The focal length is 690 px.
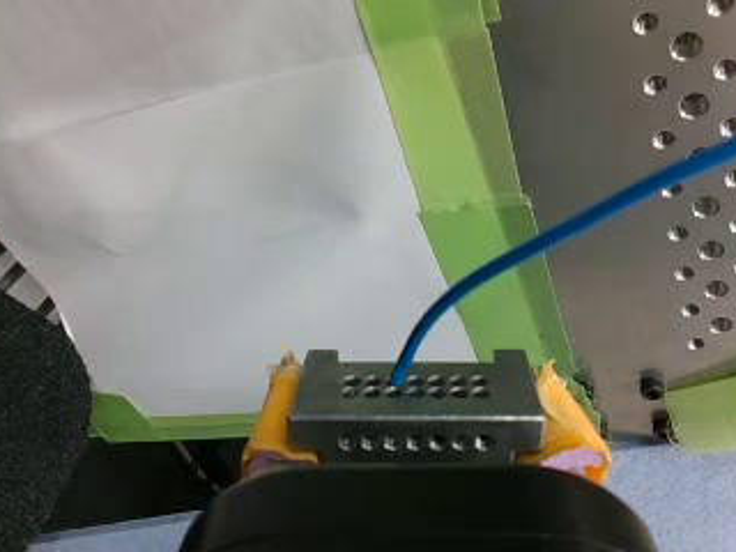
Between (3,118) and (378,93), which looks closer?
(378,93)

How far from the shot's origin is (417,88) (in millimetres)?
233

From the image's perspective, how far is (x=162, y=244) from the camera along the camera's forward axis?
0.342 m

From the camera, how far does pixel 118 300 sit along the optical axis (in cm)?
39.0

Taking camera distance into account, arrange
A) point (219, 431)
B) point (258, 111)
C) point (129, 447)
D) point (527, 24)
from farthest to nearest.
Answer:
1. point (129, 447)
2. point (219, 431)
3. point (258, 111)
4. point (527, 24)

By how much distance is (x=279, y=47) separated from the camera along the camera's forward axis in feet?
0.788

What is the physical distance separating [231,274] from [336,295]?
0.055 metres

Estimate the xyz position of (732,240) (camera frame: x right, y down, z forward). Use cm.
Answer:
(13.0, -1.3, 24.2)

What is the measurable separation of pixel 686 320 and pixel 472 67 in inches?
5.38

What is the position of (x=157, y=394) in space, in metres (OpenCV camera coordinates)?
(-0.129, 0.073, 0.431)

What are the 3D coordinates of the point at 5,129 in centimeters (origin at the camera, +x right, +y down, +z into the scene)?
(-16.3, -6.6, 32.6)

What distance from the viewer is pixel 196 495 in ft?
2.703

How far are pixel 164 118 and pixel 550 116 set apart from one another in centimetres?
15.2

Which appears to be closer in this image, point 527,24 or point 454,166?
point 527,24

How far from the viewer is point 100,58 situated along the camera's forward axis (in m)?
0.276

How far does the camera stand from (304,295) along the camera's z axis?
32.5 cm

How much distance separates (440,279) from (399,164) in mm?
58

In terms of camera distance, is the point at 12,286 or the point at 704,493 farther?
the point at 12,286

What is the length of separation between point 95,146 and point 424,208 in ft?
0.490

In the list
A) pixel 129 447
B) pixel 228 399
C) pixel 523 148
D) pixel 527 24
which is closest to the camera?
pixel 527 24

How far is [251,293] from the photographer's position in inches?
13.27

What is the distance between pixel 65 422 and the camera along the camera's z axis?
42.4cm

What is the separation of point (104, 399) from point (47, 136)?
0.196 meters
